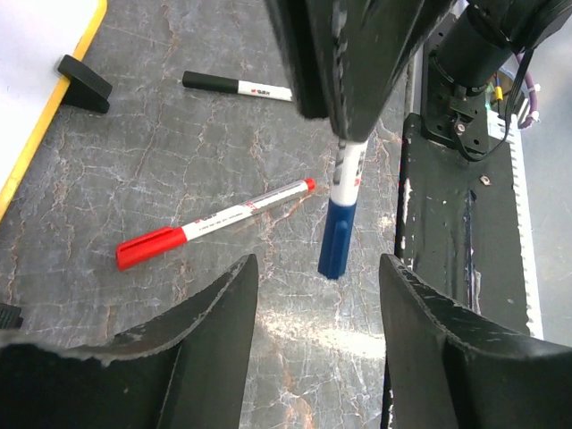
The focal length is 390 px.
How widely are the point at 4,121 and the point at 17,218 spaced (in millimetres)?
55

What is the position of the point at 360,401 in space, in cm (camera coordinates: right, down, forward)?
(4.7, 11.7, 23.6)

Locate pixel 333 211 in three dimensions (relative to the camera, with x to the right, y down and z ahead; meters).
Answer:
(0.018, -0.001, 0.147)

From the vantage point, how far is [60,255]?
0.236m

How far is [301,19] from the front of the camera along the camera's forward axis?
9.6 cm

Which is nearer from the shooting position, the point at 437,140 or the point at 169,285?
the point at 169,285

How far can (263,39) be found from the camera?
1.161 feet

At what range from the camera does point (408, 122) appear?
0.354 meters

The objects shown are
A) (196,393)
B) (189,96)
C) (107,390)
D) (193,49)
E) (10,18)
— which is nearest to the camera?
(107,390)

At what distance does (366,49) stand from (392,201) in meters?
0.221

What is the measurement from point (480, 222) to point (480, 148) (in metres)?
0.078

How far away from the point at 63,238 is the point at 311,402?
0.176 m

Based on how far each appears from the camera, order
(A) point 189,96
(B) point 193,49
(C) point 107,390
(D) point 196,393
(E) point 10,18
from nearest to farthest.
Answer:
(C) point 107,390, (D) point 196,393, (E) point 10,18, (A) point 189,96, (B) point 193,49

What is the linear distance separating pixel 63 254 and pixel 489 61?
37.3cm

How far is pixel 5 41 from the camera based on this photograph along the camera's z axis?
23.1 cm

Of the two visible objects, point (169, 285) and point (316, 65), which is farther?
point (169, 285)

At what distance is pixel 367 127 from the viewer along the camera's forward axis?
0.390 ft

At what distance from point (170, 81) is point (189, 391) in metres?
0.279

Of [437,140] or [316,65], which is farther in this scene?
[437,140]

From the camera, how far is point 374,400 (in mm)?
238

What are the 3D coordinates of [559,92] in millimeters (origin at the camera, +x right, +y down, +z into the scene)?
(334, -150, 440)

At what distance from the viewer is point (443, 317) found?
8.4 centimetres

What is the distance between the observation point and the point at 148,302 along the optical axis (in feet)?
0.771
